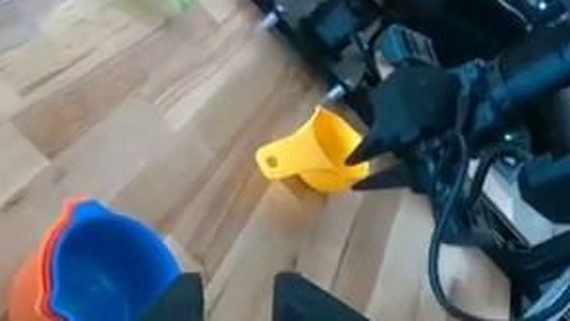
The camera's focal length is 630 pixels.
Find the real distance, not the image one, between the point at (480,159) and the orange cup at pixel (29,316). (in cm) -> It comes to 33.5 centimeters.
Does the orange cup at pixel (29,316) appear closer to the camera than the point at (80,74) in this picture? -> Yes
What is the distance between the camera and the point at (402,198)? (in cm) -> 70.0 centimeters, roughly.
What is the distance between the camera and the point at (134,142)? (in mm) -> Depth: 451 millimeters.
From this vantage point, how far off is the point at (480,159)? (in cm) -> 48.1 centimeters or so.
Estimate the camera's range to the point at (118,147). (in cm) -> It's about 43.5 centimeters away.
